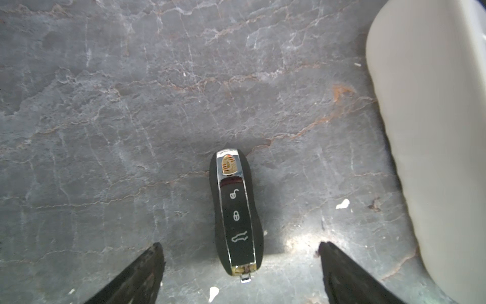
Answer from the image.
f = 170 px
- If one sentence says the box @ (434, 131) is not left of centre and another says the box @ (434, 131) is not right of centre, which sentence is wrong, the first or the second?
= the second
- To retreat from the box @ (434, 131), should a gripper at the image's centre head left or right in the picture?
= left
